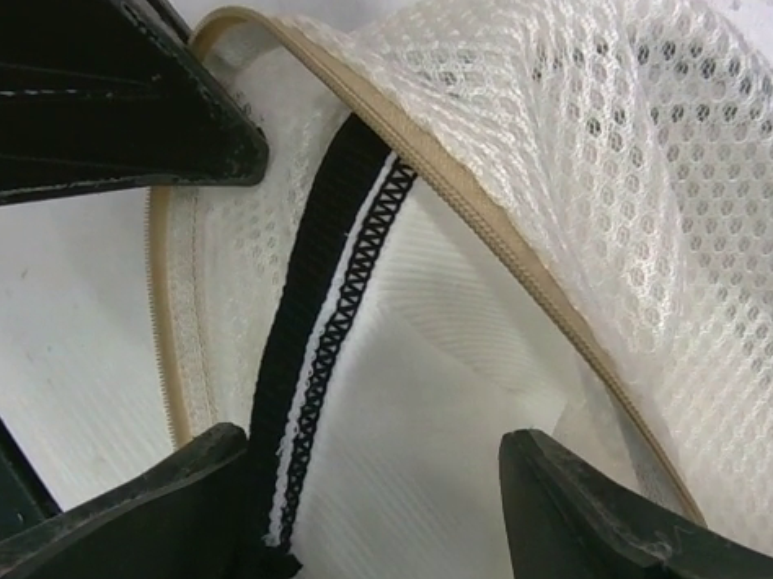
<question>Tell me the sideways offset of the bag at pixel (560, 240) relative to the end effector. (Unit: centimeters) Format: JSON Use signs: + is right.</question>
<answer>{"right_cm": 3.5}</answer>
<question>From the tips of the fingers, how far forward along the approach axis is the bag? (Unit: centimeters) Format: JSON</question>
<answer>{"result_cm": 1.9}</answer>
